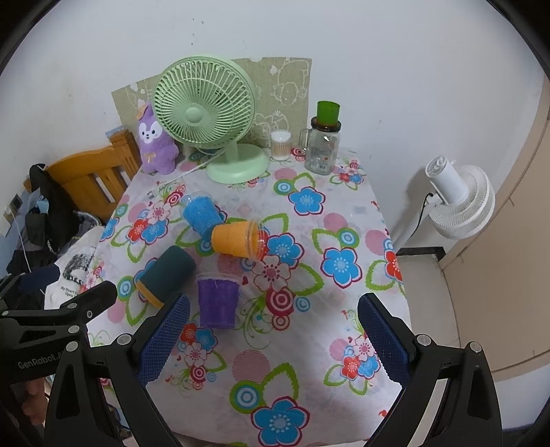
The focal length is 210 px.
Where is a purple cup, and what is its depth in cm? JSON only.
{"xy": [219, 302], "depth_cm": 29.1}
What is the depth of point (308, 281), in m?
0.37
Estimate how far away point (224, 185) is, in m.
0.53
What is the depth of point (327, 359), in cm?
28.8
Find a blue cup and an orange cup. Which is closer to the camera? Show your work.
Blue cup: pixel (201, 215), depth ≈ 39.3 cm
Orange cup: pixel (237, 238), depth ≈ 35.4 cm
Compare the depths: 35.4 < 39.3
Answer: orange cup
